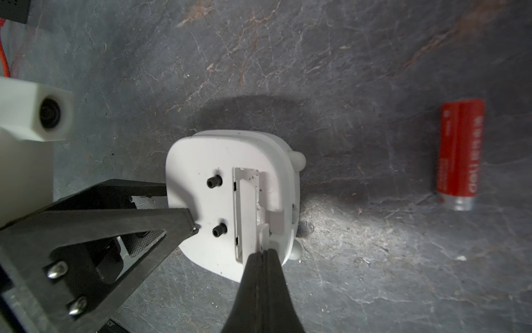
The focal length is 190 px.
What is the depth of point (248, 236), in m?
0.106
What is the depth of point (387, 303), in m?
0.122
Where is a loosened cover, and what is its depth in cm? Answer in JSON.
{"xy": [247, 207], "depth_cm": 10.2}
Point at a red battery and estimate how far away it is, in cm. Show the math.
Pixel: (461, 155)
Edges: (456, 210), (463, 100)
Span in pixels = sqrt((463 - 456)**2 + (210 - 100)**2) = 110 px
Physical span ~ 4.8 cm
Distance = focal length * physical span / span in pixels = 190 * 4.8 / 110 = 8.3 cm
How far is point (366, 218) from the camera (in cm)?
11.8
